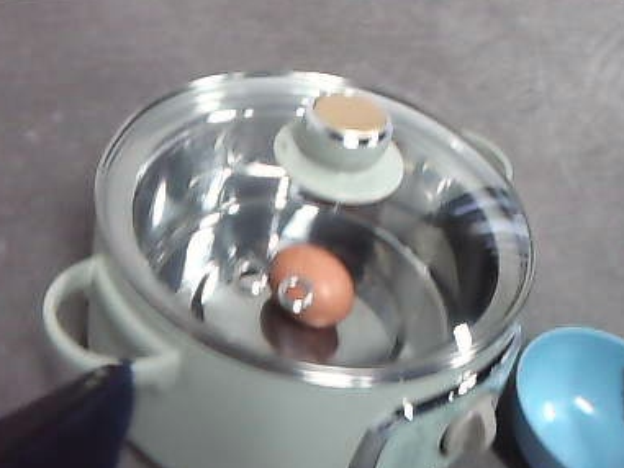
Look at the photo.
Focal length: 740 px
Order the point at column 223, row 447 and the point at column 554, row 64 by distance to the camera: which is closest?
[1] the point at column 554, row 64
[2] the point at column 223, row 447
[2]
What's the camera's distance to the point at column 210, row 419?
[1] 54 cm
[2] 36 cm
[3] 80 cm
[2]
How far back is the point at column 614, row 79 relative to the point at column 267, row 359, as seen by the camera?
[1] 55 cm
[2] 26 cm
[1]
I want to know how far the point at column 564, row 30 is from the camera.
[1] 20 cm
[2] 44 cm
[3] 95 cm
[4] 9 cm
[3]
